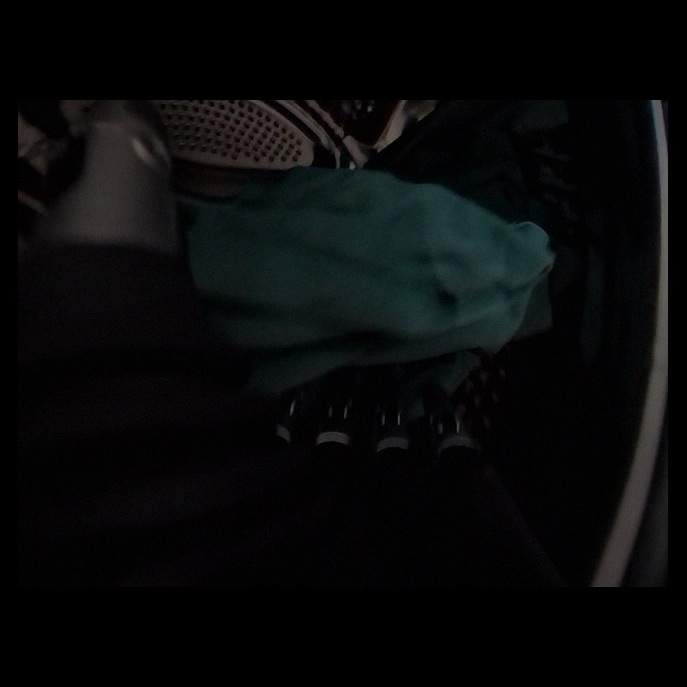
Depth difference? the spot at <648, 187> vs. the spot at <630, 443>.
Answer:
3 cm
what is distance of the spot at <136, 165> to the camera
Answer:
9 cm
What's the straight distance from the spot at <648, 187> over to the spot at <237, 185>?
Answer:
18 cm
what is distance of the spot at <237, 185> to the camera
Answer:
15 cm
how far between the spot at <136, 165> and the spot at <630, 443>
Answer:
17 cm
